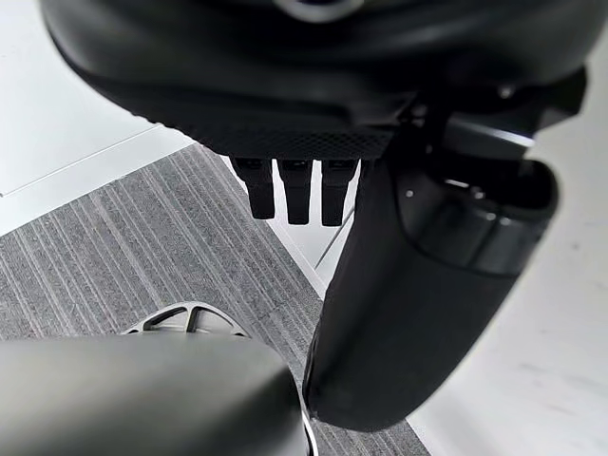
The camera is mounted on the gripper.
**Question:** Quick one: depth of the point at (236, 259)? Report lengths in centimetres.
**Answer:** Around 60.7 centimeters

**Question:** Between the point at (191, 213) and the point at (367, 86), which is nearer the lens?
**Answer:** The point at (367, 86)

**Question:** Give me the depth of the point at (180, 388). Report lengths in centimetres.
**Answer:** Around 6.9 centimeters

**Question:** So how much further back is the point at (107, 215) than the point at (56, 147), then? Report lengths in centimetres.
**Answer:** Around 11.9 centimeters

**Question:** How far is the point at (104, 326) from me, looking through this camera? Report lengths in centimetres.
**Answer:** Around 54.0 centimeters

